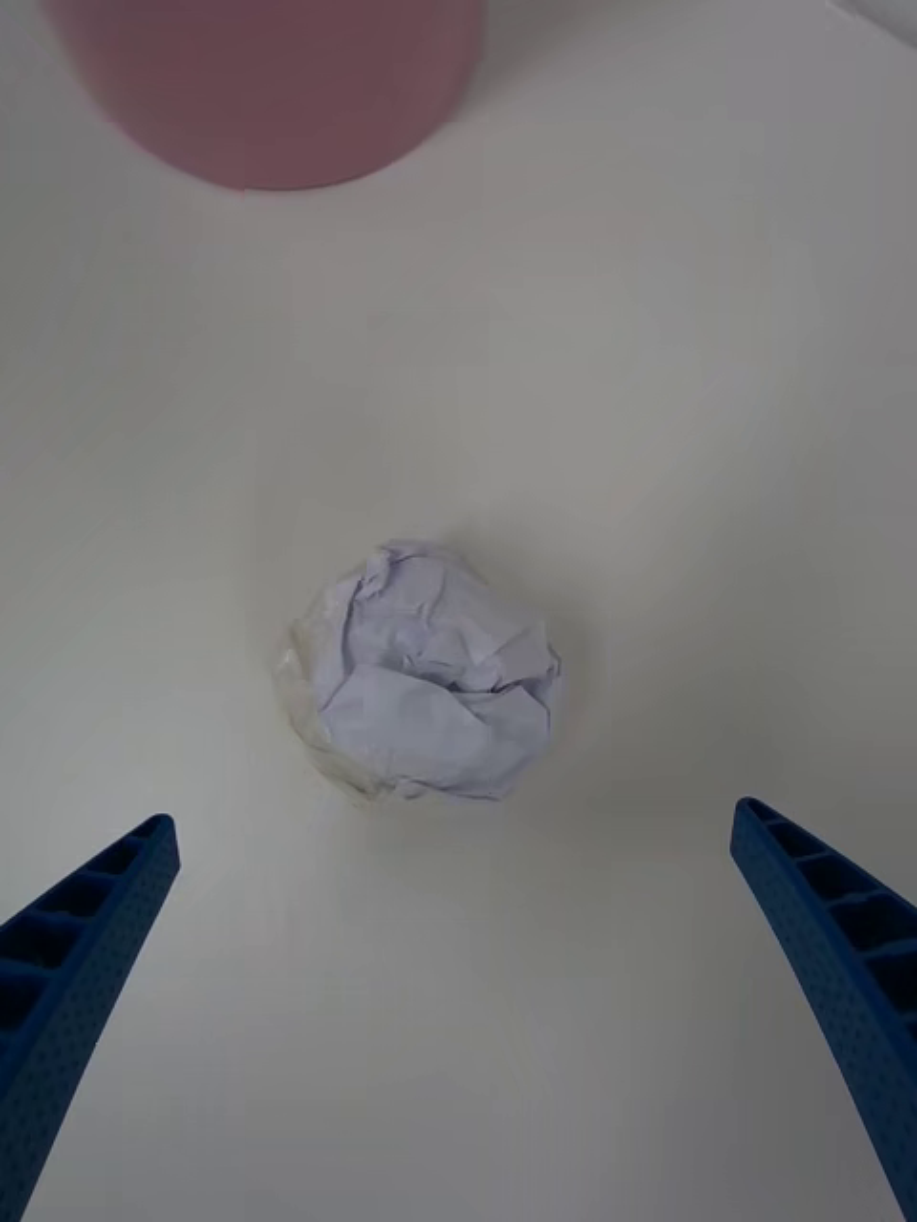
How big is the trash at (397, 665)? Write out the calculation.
Real size ≈ 6.5 cm
Opposite edges: (319, 597), (520, 774)
Size in the image = √((520 - 319)² + (774 - 597)²) = 268 px
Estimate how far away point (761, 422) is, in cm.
25.4
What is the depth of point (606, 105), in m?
0.266
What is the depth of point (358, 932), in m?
0.227
